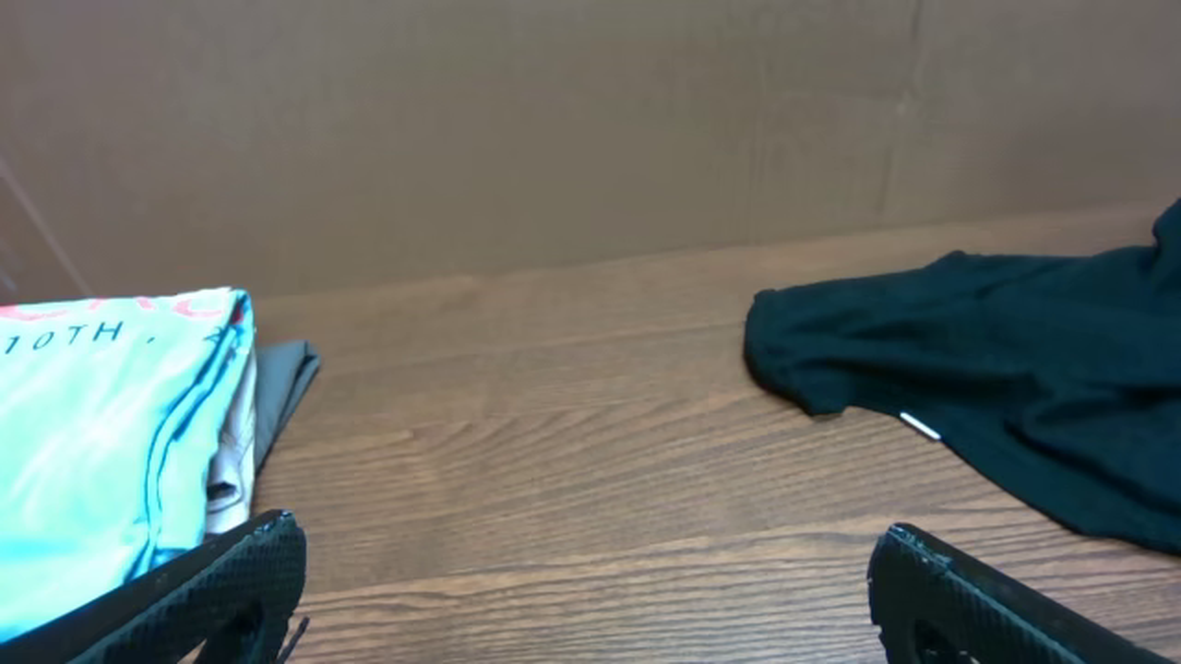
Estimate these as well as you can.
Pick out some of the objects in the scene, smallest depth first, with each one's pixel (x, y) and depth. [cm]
light blue folded cloth: [113, 414]; 31.4 cm
dark navy cloth: [1058, 380]; 38.0 cm
dark gray folded cloth: [285, 371]; 42.9 cm

